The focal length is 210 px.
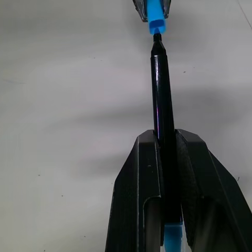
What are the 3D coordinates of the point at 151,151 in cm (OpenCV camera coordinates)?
(0.9, 0.9, 7.3)

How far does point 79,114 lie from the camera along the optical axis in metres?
0.185

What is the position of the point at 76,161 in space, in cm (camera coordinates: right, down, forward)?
(-4.0, 2.9, 17.0)

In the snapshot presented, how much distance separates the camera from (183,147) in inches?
3.01

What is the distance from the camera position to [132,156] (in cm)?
7.3

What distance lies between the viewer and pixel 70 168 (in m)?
0.167

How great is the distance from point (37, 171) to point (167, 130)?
11.8cm

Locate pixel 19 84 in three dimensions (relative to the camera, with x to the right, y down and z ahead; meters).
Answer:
(-0.095, -0.038, 0.189)

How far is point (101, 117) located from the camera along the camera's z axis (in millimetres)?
187

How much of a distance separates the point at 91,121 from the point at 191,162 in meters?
0.130

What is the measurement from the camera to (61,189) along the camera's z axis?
6.29 inches

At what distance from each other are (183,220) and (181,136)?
0.108 ft

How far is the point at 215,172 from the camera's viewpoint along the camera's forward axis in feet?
0.208

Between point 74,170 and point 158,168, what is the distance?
11.4cm

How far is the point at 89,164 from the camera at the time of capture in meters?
0.170

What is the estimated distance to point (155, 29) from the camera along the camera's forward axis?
4.39 inches
